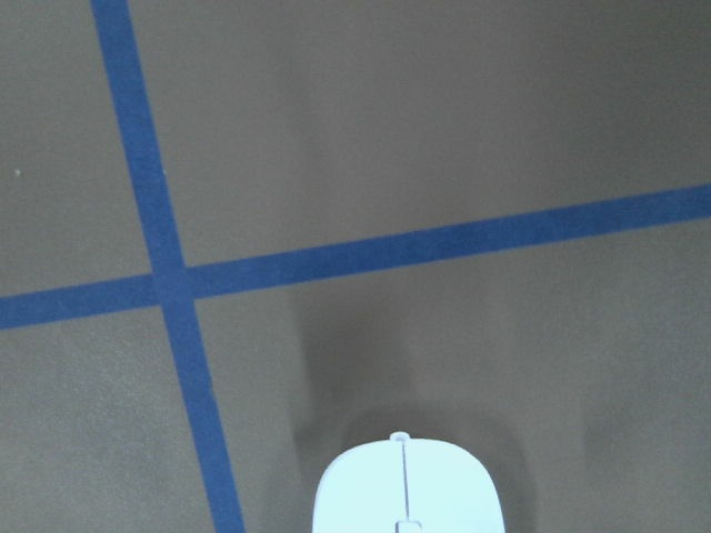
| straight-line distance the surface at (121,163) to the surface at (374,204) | 77mm. |
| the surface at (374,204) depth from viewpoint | 156mm. |
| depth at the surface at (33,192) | 156mm. |
